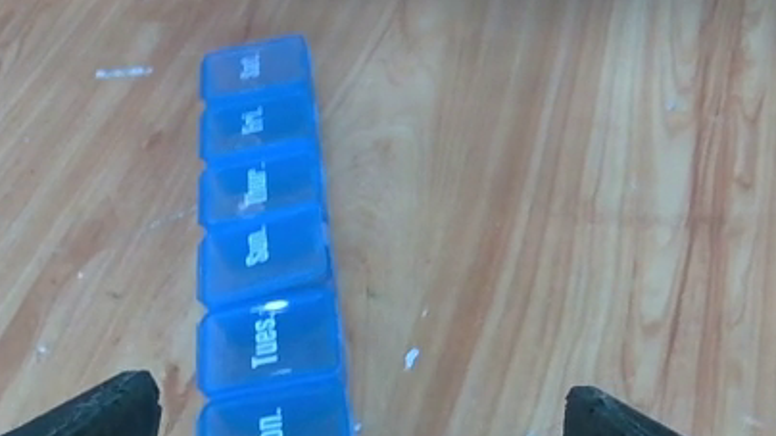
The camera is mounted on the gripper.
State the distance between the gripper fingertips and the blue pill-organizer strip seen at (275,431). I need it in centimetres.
4.4 cm.
